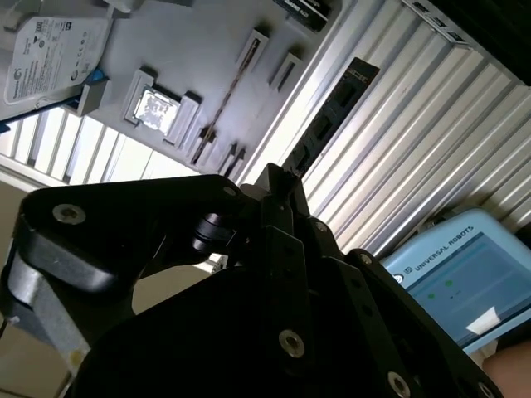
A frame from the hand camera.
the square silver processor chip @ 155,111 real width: 3.7cm.
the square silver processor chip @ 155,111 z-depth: 32.2cm.
